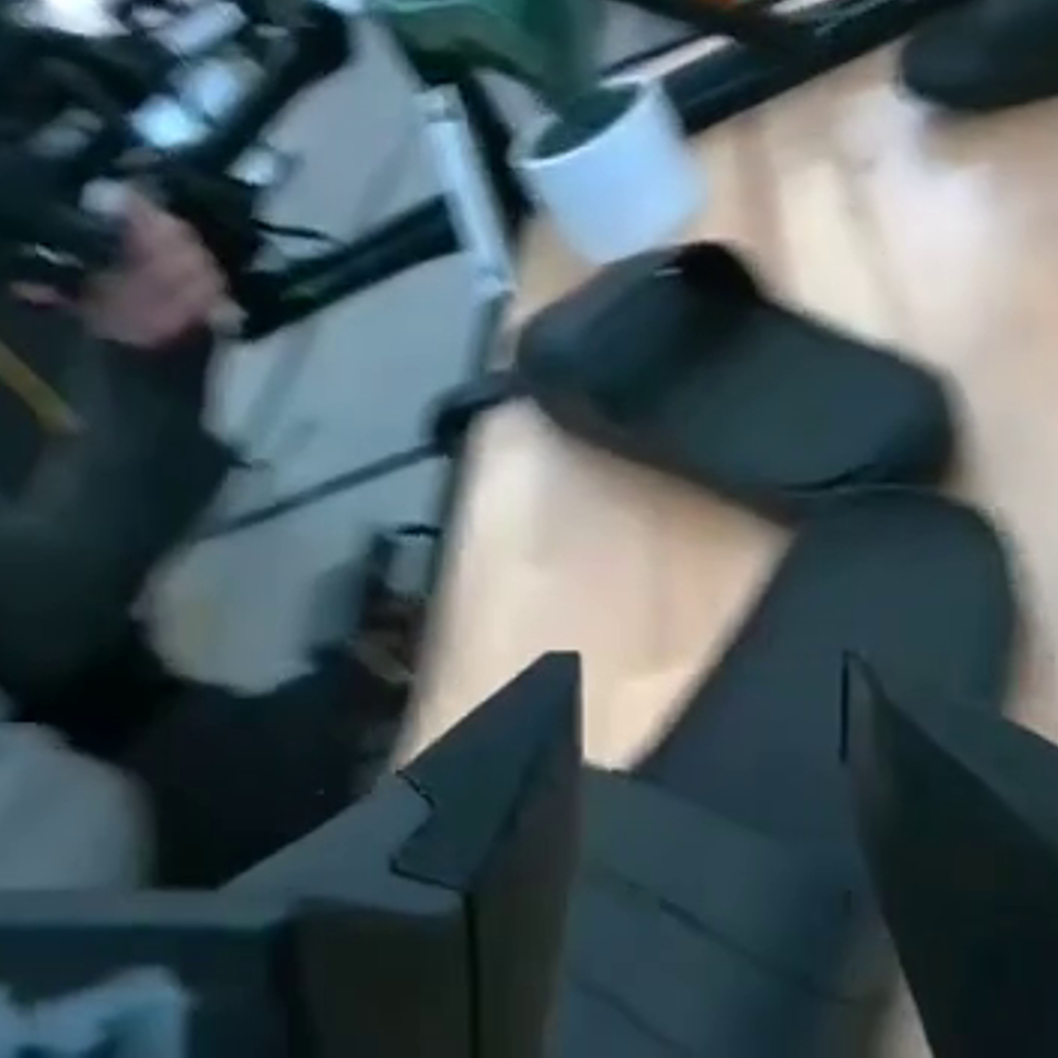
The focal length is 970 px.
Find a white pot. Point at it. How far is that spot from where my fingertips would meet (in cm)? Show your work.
Where the fingertips would meet: at (710, 686), depth ≈ 10.9 cm
White pot: at (615, 187), depth ≈ 56.2 cm
Forward = object depth − fingertip depth = 56.2 − 10.9 = 45.3 cm
Right of the fingertips ≈ -1.1 cm
Down from the fingertips ≈ -21.2 cm
Straight-line distance = √(forward² + right² + down²) = √(45.3² + (-1.1)² + (-21.2)²) = 50.0 cm
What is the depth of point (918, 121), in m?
0.540
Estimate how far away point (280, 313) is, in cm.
79.5
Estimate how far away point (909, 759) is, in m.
0.084
